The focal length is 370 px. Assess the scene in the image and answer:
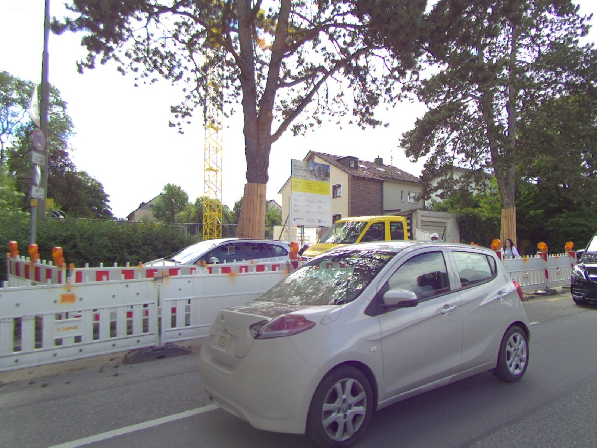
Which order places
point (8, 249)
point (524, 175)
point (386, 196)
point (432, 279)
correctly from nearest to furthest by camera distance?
point (432, 279) < point (8, 249) < point (524, 175) < point (386, 196)

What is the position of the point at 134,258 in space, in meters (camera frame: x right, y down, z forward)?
(-4.36, 0.88, 9.71)

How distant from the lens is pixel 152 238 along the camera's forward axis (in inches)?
409

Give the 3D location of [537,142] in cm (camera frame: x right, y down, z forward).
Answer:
(1589, -523, 2483)

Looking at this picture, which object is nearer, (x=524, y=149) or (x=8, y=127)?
(x=524, y=149)

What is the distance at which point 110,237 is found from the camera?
31.0ft

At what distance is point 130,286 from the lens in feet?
15.9

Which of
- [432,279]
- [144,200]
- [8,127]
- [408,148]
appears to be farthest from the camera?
[144,200]

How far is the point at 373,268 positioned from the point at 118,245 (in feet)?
25.5

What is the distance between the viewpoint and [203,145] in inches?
1729

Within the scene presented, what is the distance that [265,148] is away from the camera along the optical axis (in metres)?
12.3

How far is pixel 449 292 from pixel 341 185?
31564 millimetres

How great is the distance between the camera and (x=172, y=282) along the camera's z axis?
5222 mm

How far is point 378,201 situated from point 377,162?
961cm

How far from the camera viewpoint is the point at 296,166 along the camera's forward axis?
48.1 ft

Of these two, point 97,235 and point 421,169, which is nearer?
point 97,235

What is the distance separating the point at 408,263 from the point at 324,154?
117 feet

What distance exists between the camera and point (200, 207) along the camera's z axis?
175 feet

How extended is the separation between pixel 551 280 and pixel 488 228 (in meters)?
15.9

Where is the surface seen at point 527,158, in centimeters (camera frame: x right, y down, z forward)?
(1527, -421, 2481)

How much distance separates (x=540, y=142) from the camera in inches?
982

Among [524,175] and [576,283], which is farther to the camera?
[524,175]

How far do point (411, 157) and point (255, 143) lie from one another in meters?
15.2
